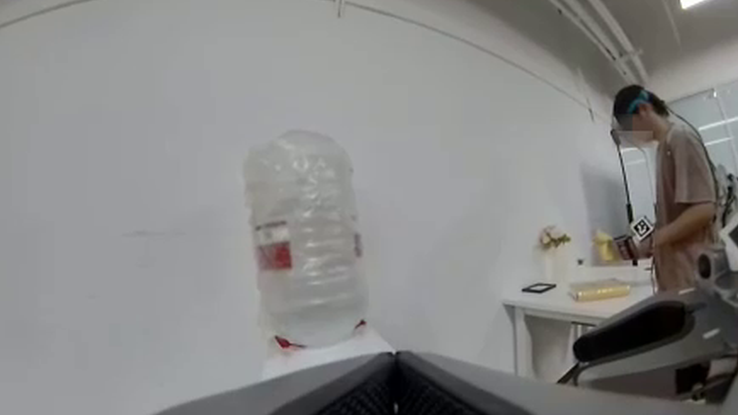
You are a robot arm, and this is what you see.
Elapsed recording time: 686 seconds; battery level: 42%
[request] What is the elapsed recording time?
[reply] 686 seconds
[request] Tell me how far into the scene the bottle @ x=301, y=237 sits, measured from the camera.
[reply] about 51.4 cm
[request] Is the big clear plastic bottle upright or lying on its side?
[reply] The big clear plastic bottle is upright.
[request] Set the gripper width for the bottle @ x=301, y=237: how wide is it?
[reply] about 23.7 cm
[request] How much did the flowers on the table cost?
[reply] I can't tell from the photo.
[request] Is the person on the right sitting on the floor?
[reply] No, the person is standing.
